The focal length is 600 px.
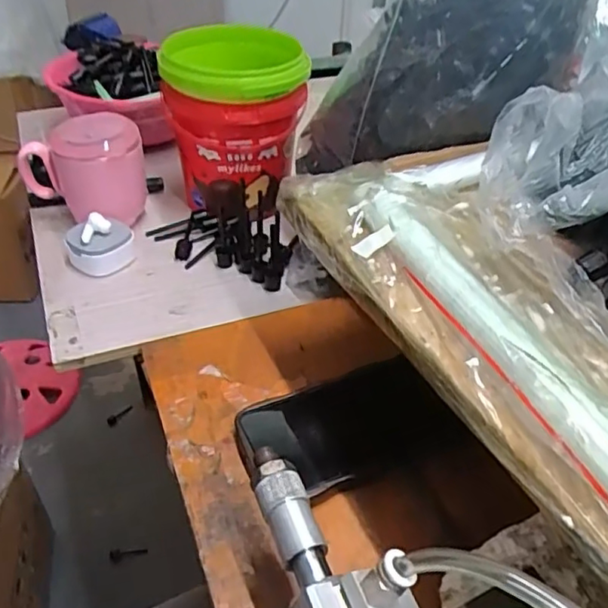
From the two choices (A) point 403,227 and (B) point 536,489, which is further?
(A) point 403,227

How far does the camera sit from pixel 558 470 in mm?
225

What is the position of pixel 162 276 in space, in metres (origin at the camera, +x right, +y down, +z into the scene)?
(-0.127, -0.025, 0.544)

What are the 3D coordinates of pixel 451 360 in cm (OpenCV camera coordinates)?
(6.7, 2.6, 27.5)

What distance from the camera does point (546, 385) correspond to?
243 millimetres

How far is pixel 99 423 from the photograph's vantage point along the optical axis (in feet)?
4.25

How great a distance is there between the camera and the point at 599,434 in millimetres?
222

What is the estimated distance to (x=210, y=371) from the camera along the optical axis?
0.45 m

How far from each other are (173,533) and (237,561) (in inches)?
32.87

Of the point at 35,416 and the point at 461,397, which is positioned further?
the point at 35,416

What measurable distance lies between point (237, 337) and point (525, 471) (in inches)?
11.20

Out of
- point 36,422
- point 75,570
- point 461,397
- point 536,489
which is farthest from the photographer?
point 36,422

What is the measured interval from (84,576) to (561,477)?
1.06 m

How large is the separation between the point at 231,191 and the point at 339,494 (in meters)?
0.32

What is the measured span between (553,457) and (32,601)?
94.8 cm

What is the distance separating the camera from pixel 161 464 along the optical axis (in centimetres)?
120.1

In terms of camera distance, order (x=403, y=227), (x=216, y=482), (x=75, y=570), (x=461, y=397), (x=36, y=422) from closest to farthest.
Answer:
(x=461, y=397), (x=403, y=227), (x=216, y=482), (x=75, y=570), (x=36, y=422)

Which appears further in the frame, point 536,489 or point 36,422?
point 36,422

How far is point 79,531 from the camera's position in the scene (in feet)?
3.69

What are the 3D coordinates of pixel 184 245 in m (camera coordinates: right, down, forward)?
(-0.108, -0.053, 0.547)

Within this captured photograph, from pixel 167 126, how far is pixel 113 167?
0.16 m

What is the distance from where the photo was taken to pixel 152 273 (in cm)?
54.5

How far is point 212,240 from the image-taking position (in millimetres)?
570
